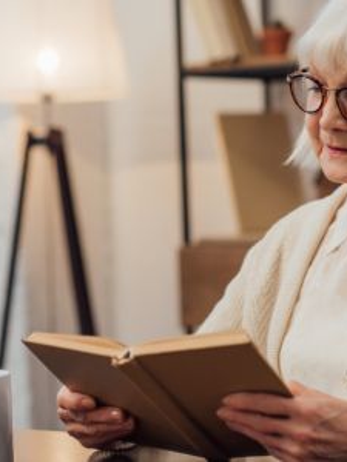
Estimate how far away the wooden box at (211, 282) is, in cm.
322.3
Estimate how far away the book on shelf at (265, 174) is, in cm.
332.8
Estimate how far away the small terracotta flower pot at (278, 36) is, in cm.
326.4
